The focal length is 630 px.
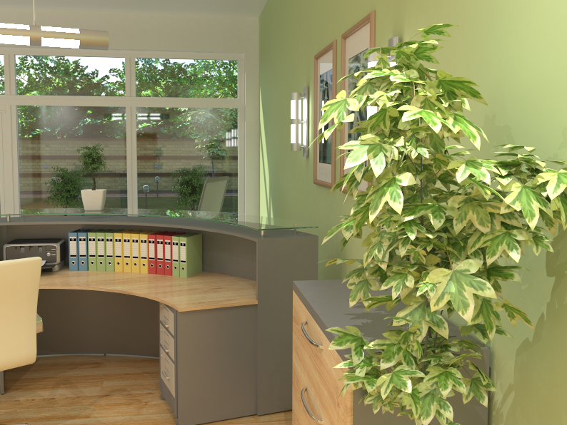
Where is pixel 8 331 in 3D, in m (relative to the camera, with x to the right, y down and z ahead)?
(-1.40, 0.61, 3.26)

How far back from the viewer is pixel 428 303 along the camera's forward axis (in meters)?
1.59

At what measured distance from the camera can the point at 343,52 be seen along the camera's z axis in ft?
12.9

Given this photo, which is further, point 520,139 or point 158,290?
point 158,290

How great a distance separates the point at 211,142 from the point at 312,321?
706 cm

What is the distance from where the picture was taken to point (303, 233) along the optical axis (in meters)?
3.98

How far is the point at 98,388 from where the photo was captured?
4.28 m

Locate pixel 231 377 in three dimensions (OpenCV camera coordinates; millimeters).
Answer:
(-305, 975, 3759)

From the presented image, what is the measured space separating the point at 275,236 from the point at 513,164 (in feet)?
8.18

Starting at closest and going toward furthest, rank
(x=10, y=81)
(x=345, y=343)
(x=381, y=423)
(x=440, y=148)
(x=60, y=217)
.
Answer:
1. (x=440, y=148)
2. (x=345, y=343)
3. (x=381, y=423)
4. (x=60, y=217)
5. (x=10, y=81)

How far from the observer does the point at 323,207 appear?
15.3 feet

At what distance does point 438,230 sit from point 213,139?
7.98 metres

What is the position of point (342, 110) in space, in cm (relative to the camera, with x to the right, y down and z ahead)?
(15, -25, 158)

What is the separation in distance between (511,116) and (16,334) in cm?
266

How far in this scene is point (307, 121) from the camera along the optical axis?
5.25 m

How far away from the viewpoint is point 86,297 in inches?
194

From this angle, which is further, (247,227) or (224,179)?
(224,179)

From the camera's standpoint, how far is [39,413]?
3.88 meters

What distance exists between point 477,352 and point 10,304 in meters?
2.51

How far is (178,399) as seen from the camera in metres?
3.65

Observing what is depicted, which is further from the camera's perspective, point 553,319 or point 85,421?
point 85,421

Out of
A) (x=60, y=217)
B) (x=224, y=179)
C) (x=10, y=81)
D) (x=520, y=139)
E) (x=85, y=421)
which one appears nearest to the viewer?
(x=520, y=139)

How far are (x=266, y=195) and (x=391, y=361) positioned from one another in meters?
6.89
